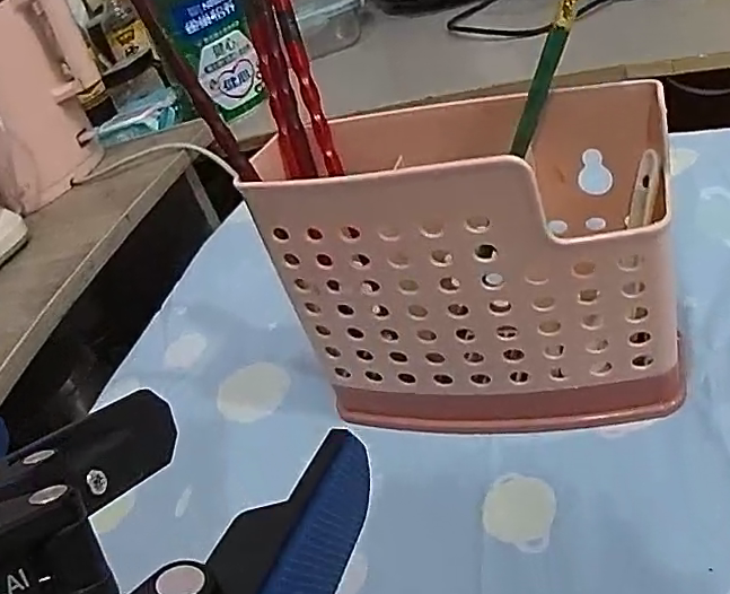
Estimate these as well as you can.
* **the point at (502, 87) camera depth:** 62.8 centimetres
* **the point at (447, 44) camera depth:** 77.6 centimetres
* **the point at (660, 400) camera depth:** 30.8 centimetres
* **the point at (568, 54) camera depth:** 64.0 centimetres
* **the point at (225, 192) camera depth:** 87.5 centimetres
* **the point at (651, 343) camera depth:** 29.0 centimetres
